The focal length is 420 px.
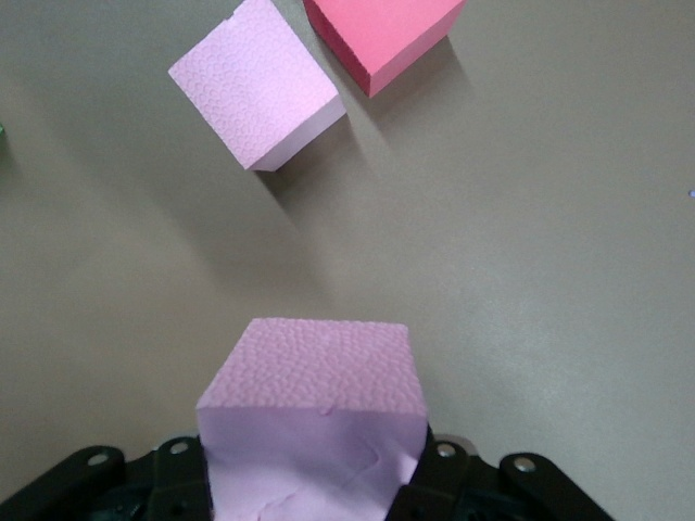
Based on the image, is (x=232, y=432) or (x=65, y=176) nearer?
(x=232, y=432)

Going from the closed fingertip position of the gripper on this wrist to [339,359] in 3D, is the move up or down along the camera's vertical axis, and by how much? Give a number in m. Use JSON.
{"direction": "up", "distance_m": 0.032}

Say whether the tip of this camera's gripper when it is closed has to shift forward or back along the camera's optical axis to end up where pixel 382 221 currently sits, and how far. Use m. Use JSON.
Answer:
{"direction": "forward", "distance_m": 0.110}

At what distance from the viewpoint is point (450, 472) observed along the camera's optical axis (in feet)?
0.343

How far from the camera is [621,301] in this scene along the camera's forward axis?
279mm

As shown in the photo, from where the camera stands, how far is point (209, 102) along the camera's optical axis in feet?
0.666

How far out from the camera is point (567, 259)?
10.81 inches

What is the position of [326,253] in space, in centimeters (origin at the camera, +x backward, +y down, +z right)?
(-28.0, -0.8, -1.6)

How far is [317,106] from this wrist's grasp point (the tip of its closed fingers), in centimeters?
14.3

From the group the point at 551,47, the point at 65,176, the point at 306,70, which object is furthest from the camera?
the point at 65,176

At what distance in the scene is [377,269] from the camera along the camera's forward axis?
0.281 meters

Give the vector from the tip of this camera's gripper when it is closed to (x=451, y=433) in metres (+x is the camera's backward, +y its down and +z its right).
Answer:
(-0.140, 0.060, 0.083)

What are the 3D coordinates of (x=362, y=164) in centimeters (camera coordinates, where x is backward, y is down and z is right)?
(-26.7, -6.4, 0.7)

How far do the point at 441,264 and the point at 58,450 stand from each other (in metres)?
0.321

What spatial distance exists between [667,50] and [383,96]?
168 millimetres

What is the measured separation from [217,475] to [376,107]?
21.8 cm

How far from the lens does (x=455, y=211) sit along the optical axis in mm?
271

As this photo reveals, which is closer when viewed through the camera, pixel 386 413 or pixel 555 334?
pixel 386 413

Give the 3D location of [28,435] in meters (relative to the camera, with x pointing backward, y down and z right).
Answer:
(-0.318, 0.130, -0.245)

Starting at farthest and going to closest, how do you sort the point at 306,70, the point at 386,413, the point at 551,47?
1. the point at 551,47
2. the point at 306,70
3. the point at 386,413

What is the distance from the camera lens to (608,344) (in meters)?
0.285

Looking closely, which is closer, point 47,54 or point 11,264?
point 47,54

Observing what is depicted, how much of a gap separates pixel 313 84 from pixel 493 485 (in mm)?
179

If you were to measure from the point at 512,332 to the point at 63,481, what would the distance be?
0.850 ft

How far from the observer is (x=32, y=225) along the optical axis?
284 mm

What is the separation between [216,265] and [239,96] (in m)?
0.122

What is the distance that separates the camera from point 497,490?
10.6 centimetres
